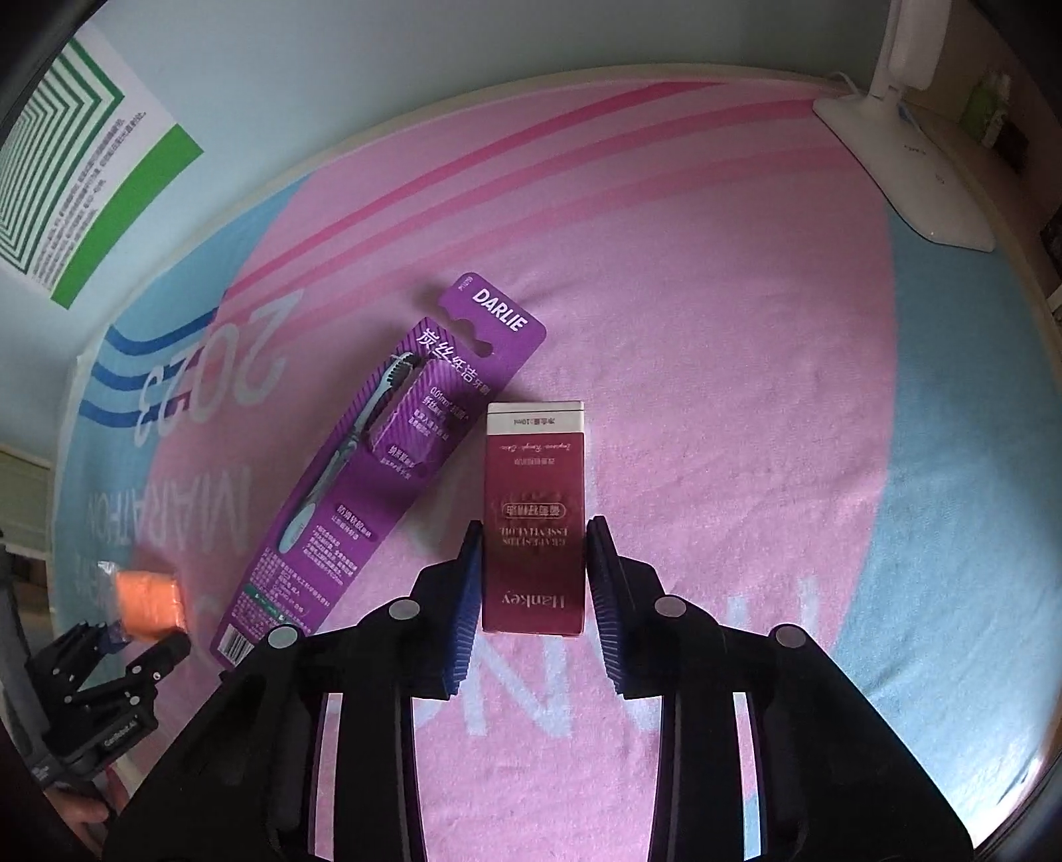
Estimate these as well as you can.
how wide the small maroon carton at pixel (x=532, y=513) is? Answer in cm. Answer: 2.8 centimetres or so.
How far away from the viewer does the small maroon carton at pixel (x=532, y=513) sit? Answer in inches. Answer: That's 4.4 inches.
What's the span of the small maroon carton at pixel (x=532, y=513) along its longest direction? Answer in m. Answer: My estimate is 0.067 metres.
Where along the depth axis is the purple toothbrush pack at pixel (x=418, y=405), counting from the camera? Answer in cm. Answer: 14.2 centimetres, roughly.
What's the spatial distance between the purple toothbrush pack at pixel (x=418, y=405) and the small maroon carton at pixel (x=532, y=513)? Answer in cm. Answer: Roughly 6.1 centimetres.
